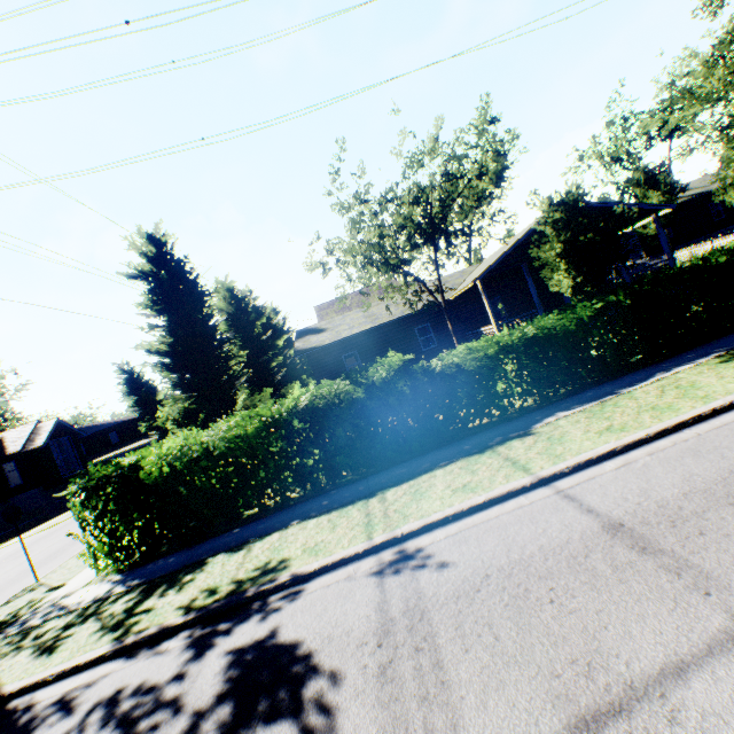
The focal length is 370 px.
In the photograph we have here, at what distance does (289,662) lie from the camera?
12.6 ft

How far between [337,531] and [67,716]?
12.6 feet

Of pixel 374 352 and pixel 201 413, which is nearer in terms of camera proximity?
pixel 201 413

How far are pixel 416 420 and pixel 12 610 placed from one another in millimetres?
10647

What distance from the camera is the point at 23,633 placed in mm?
7055

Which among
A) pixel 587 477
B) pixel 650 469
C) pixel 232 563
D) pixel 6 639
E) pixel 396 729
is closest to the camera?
pixel 396 729

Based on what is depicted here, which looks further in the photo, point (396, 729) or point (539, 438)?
point (539, 438)

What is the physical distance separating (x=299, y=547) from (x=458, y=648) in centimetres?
361

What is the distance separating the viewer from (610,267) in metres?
14.1

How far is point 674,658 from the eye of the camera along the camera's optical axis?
2.51 meters

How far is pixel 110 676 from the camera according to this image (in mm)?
4820

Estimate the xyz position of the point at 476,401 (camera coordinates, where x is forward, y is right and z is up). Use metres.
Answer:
(9.00, 2.69, -0.86)

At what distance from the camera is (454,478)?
6637mm

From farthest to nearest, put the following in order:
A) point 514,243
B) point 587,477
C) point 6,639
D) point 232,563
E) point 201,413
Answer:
point 514,243 → point 201,413 → point 6,639 → point 232,563 → point 587,477

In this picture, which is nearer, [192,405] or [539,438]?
[539,438]

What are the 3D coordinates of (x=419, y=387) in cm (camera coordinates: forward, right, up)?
(891, 127, -49)

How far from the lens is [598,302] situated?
31.4 feet

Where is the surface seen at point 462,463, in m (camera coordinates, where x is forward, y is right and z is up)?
(7.20, 1.88, -1.90)

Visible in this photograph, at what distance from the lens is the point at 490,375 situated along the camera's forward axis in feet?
30.1

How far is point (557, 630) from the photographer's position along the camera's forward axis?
10.0ft

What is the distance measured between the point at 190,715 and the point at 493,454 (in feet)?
18.7

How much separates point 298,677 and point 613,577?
10.3ft

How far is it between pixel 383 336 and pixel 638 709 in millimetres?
21670
